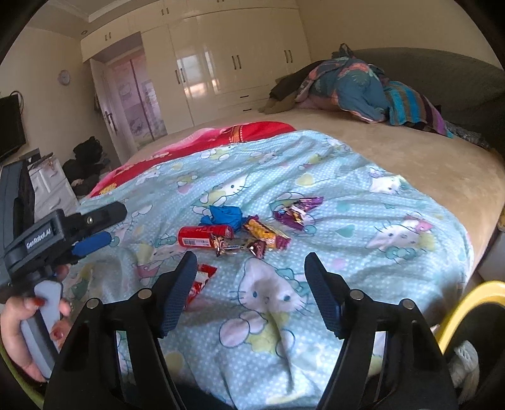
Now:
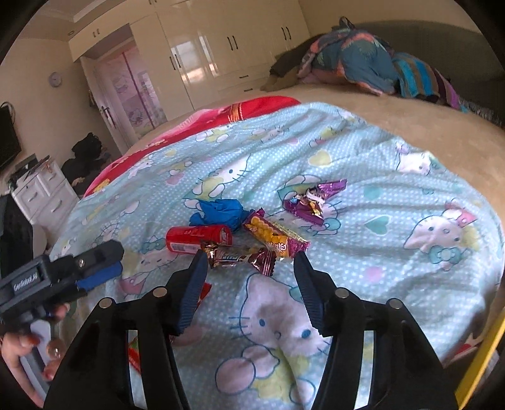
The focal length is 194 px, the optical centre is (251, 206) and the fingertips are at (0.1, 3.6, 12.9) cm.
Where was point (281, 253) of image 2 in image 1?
[270, 245]
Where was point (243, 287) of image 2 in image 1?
[242, 268]
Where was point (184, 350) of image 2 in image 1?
[194, 314]
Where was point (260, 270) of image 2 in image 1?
[255, 255]
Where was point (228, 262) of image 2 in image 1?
[232, 250]
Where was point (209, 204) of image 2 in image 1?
[218, 209]
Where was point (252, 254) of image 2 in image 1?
[250, 243]
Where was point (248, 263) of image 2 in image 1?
[246, 250]
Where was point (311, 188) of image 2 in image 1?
[295, 202]
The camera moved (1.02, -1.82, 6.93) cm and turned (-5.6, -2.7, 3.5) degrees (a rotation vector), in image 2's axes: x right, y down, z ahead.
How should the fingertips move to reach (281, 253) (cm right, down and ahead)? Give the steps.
Same point in image 1: (270, 245)
Lens distortion: small
With the camera's turn undone = (270, 245) rotated by (5.6, 2.7, -3.5) degrees = (281, 224)
Disparity in y = 224 - 253 = -29 px
Pixels from centre = 224 - 206 = 18 px
Depth = (focal length · move down - pixels from centre · move ahead) / disparity = (194 · (-1.82) - 18 · 6.93) / (-29) = (-353.08 - 124.74) / (-29) = -477.82 / (-29) = 16.5 cm
Right of the camera = (x - centre x) · depth / focal length = (281 - 251) · 16.5 / 194 = 2.6 cm
Down from the camera = (y - centre y) · depth / focal length = (253 - 206) · 16.5 / 194 = 4.0 cm
From the fingertips = (right, down, depth) - fingertips = (2.6, 4.0, 16.5) - (0.1, 3.6, 12.9) = (2.5, 0.4, 3.6) cm
If I closed now, would that point be between the fingertips? no
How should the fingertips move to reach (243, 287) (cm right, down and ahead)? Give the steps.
Same point in image 1: (242, 268)
Lens distortion: small
With the camera's turn undone = (242, 268) rotated by (5.6, 2.7, -3.5) degrees = (254, 248)
Disparity in y = 248 - 287 = -39 px
Pixels from centre = 248 - 206 = 42 px
Depth = (focal length · move down - pixels from centre · move ahead) / disparity = (194 · (-1.82) - 42 · 6.93) / (-39) = (-353.08 - 291.06) / (-39) = -644.14 / (-39) = 16.5 cm
Right of the camera ≈ -0.7 cm
Down from the camera ≈ 7.3 cm
From the fingertips = (right, down, depth) - fingertips = (-0.7, 7.3, 16.5) - (0.1, 3.6, 12.9) = (-0.8, 3.7, 3.6) cm
If I closed now, would that point be between the fingertips? no
